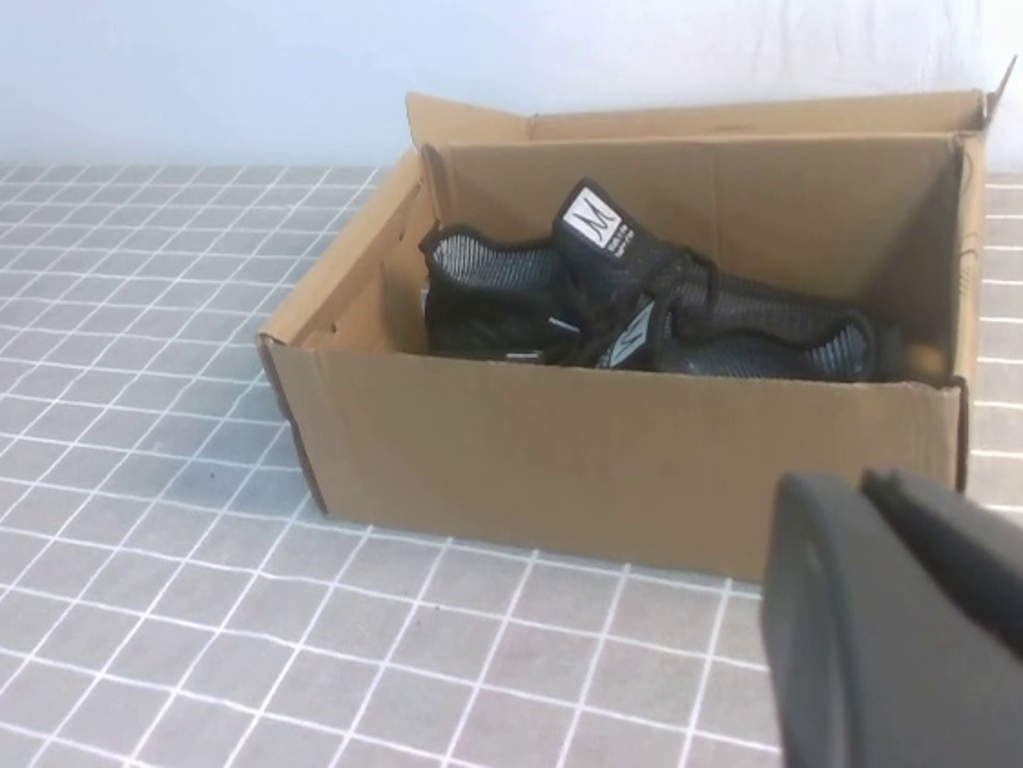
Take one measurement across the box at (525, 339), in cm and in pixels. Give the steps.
Actual size ~ 32.1 cm
Endpoints: (259, 342), (976, 335)
Apparent size = sqrt((976 - 259)**2 + (342 - 335)**2) = 717 px
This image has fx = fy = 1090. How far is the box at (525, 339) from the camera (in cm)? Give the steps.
Depth = focal length * actual size / apparent size = 1090 * 32.1 / 717 = 48.8 cm
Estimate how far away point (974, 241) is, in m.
0.492
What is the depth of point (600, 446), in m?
0.498
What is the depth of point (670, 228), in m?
0.668
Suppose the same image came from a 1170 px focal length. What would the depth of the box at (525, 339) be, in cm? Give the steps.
Depth = focal length * actual size / apparent size = 1170 * 32.1 / 717 = 52.4 cm
